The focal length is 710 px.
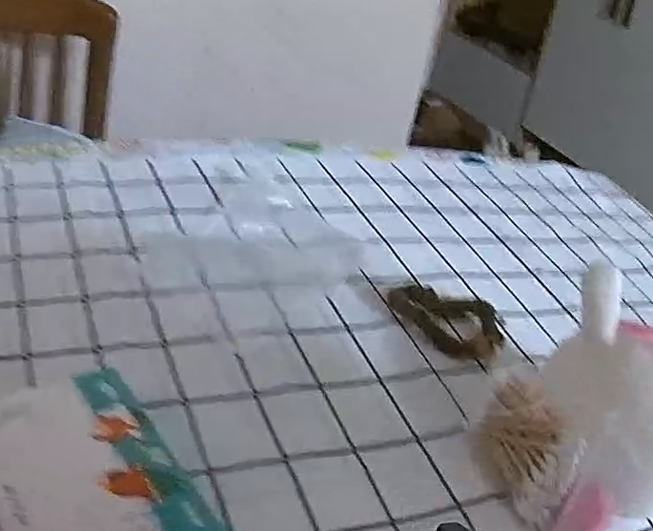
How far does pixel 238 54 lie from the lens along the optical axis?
132.5cm

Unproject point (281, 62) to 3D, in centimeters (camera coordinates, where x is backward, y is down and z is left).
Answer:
(-137.5, -40.2, 7.8)

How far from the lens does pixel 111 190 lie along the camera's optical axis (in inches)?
20.67

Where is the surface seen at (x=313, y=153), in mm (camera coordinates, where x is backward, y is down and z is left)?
(-662, -105, 11)

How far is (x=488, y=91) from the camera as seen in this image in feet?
9.941

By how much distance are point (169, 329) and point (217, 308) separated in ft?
0.125

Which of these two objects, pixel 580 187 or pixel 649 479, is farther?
pixel 580 187

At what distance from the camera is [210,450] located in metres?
0.334

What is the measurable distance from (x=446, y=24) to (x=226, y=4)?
2.184 m

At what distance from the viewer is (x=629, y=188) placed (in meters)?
2.450

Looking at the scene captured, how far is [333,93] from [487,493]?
48.03 inches

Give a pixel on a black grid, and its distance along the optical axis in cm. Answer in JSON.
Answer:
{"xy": [113, 260], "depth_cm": 44.9}

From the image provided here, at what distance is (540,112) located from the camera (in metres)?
2.792

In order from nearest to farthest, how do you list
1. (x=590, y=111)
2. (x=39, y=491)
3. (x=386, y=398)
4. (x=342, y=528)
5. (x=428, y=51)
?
(x=39, y=491)
(x=342, y=528)
(x=386, y=398)
(x=428, y=51)
(x=590, y=111)

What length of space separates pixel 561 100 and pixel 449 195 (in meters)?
2.263

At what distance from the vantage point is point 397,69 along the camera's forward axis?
4.956 ft

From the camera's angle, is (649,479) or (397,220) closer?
(649,479)

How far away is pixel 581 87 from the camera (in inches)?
101.49
